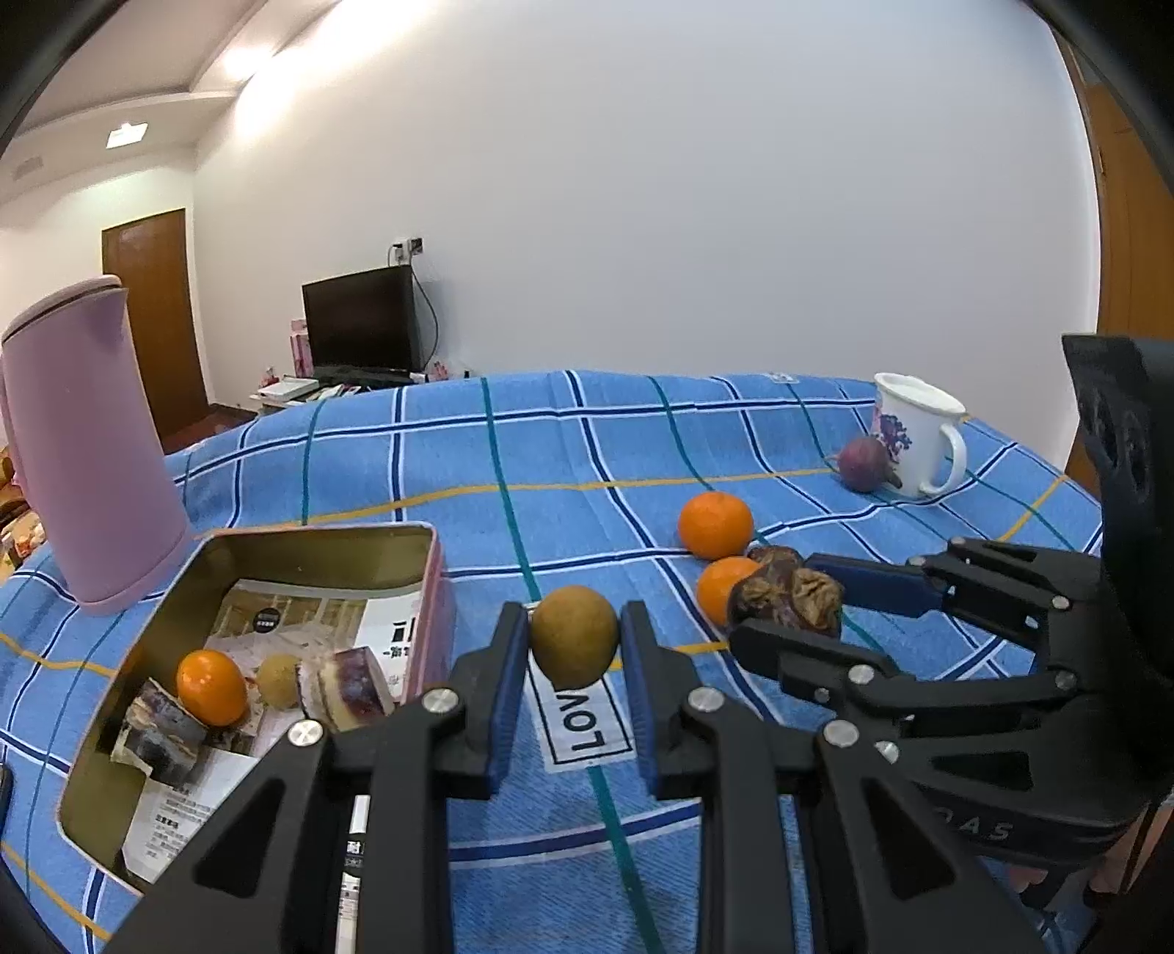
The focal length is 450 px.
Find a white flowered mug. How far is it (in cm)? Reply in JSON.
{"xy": [915, 415], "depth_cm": 29.8}
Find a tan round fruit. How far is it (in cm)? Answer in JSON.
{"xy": [572, 624], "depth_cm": 11.4}
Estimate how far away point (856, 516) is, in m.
0.301
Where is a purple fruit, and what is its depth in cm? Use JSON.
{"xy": [866, 465], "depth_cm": 32.0}
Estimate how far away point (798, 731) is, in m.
0.070
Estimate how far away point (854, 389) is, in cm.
44.0
